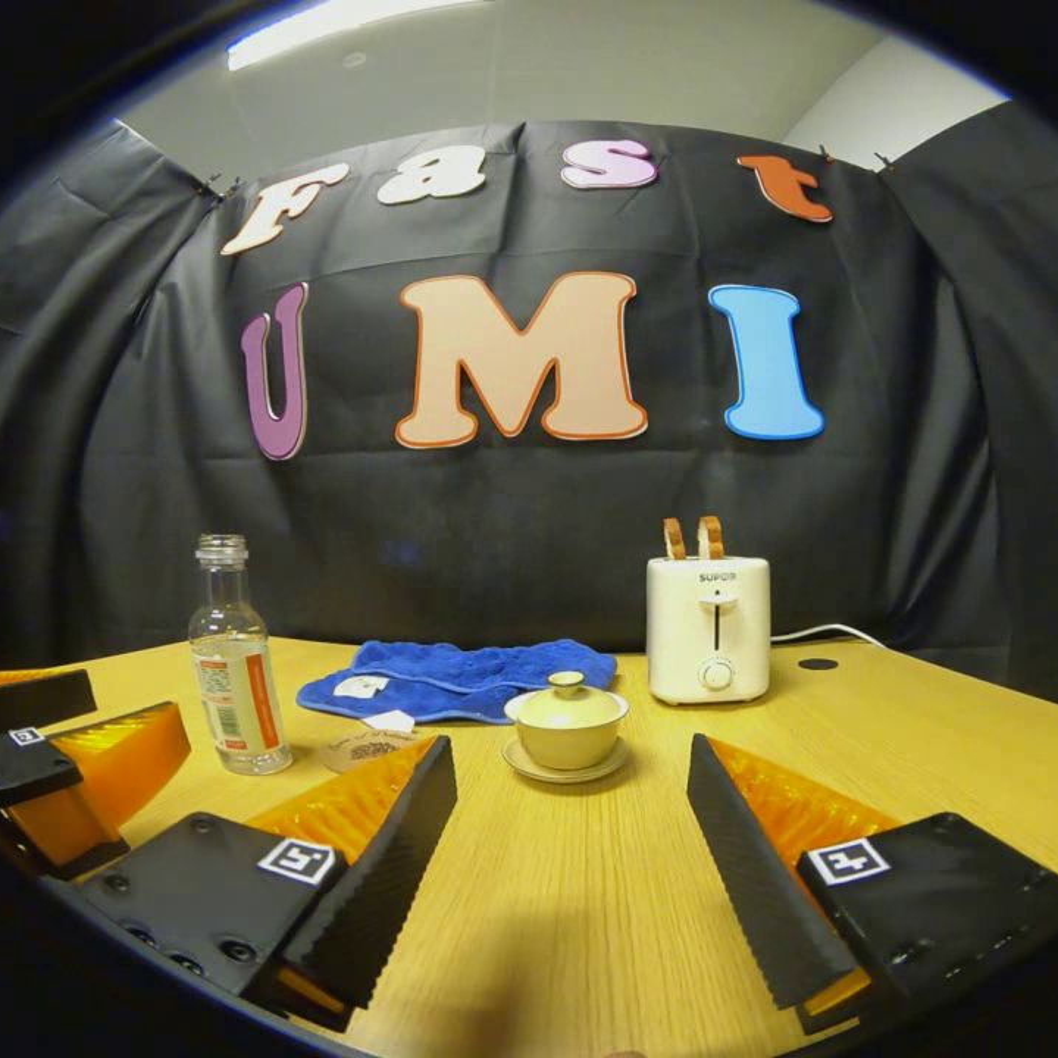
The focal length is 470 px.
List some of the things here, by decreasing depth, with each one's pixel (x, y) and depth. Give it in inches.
- decorative letter: [772, 403]; 25.8 in
- decorative letter: [575, 329]; 25.5 in
- decorative letter: [278, 437]; 25.3 in
- blue towel: [428, 682]; 19.2 in
- white toaster: [707, 641]; 17.7 in
- lidded ceramic bowl: [567, 725]; 11.6 in
- clear plastic bottle: [227, 635]; 10.3 in

